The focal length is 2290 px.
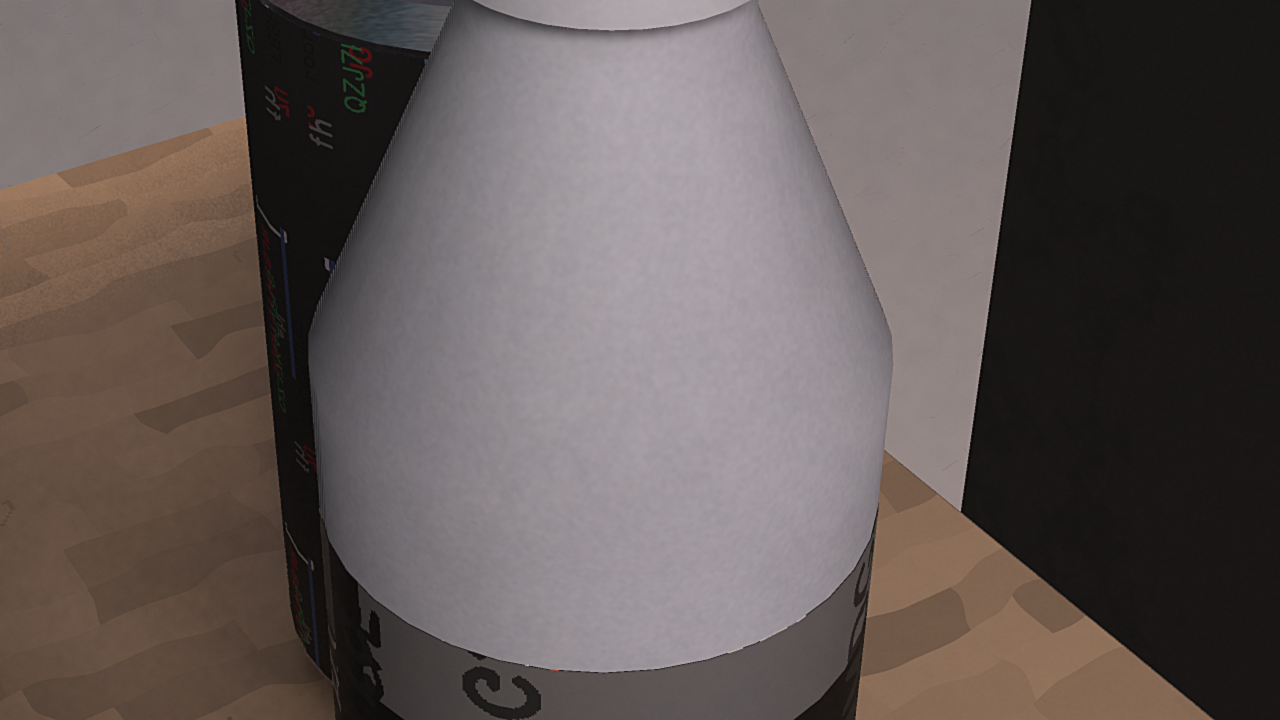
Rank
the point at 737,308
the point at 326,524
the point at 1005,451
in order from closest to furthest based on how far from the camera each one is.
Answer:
the point at 737,308 → the point at 326,524 → the point at 1005,451

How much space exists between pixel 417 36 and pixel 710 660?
0.097 m

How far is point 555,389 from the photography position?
7.58 inches

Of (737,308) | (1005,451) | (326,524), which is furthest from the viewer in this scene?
(1005,451)

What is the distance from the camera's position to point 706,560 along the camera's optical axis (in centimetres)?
20.0

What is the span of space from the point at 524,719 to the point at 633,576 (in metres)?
0.021

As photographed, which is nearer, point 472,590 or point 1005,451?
point 472,590

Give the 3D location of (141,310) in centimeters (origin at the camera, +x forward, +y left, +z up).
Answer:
(43.0, 9.4, 0.9)

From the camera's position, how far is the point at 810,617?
213 mm

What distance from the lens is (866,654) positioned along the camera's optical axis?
35.9 centimetres

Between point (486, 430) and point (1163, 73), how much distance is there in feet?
1.457

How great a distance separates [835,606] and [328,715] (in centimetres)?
14.8

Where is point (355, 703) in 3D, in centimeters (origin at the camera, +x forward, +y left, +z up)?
(22.6, 2.8, -3.4)

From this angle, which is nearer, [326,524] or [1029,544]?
[326,524]

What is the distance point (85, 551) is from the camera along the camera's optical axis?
375mm

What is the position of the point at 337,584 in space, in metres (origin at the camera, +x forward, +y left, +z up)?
(0.220, 0.029, -0.022)

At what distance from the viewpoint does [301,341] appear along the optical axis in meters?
0.308

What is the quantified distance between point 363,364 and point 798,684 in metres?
0.052

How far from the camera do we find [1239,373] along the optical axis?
2.025 feet

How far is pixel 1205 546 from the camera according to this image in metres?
0.652

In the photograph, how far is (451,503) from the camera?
0.649 feet

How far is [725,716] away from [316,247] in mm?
108
